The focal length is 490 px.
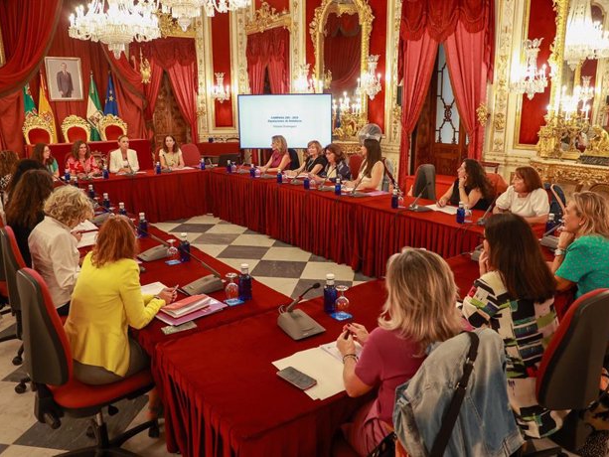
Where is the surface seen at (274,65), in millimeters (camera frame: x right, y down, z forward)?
(-561, -3083, 9240)

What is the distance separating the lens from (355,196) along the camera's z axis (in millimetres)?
4679

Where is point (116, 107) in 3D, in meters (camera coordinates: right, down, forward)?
(-3.70, -2.38, 9.69)

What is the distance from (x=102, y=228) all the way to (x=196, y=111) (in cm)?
876

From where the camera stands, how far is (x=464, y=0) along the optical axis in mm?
6041

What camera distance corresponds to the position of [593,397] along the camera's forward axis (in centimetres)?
175

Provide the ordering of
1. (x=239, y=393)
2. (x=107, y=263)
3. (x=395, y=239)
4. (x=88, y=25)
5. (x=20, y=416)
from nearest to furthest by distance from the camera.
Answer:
(x=239, y=393)
(x=107, y=263)
(x=20, y=416)
(x=395, y=239)
(x=88, y=25)

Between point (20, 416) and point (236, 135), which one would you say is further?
point (236, 135)

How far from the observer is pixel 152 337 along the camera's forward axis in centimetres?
200

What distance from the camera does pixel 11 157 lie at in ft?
15.3

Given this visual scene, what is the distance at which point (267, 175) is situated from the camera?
19.9ft

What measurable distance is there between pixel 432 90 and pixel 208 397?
7045 mm

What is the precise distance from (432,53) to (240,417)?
625cm

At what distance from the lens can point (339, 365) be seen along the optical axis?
1.75 metres

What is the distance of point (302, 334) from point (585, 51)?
4.88 m

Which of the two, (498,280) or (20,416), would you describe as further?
(20,416)

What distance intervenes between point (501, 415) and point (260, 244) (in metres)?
4.46

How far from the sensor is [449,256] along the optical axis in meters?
3.64

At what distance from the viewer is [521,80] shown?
18.1 feet

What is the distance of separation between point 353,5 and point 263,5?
2.20 meters

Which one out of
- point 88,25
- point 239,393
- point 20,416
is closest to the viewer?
point 239,393

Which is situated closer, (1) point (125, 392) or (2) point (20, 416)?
(1) point (125, 392)

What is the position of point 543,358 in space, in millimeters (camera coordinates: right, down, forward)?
(835, 452, 1698)
